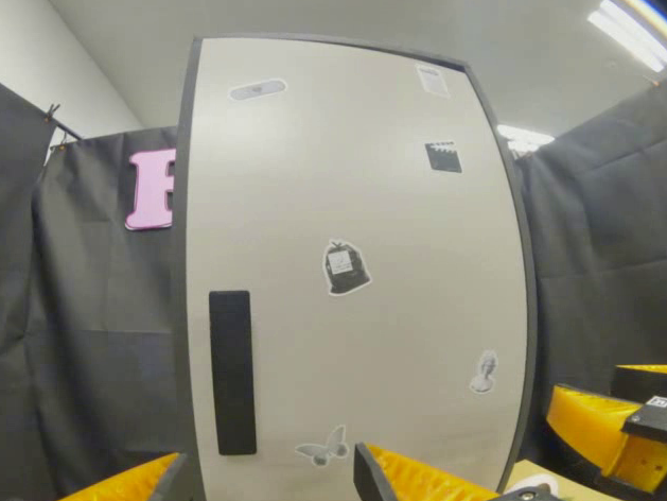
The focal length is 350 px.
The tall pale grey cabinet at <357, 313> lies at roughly 297 mm from the camera.
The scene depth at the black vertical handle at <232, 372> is 253 mm.
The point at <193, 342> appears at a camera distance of 260 mm.
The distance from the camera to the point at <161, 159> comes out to 1010 mm.
